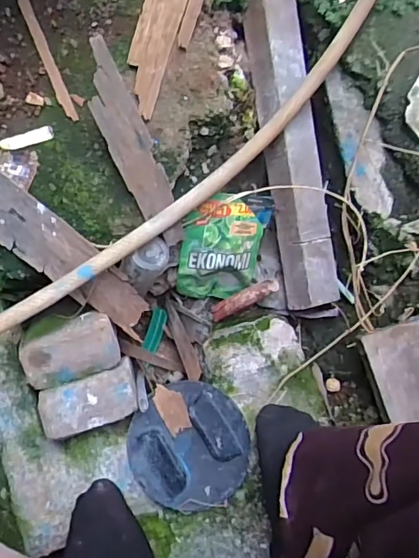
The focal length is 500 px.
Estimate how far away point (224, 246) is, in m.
0.611
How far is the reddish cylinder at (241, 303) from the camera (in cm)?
64.9
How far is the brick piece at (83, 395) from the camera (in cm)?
56.8
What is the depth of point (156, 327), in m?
0.699
